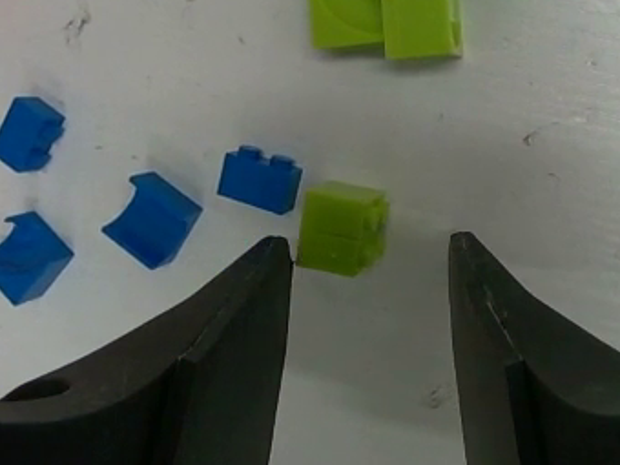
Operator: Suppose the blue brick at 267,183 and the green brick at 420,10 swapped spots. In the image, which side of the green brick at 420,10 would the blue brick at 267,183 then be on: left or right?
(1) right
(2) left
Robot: (1)
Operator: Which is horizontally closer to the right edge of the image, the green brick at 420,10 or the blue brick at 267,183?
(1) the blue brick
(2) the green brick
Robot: (2)
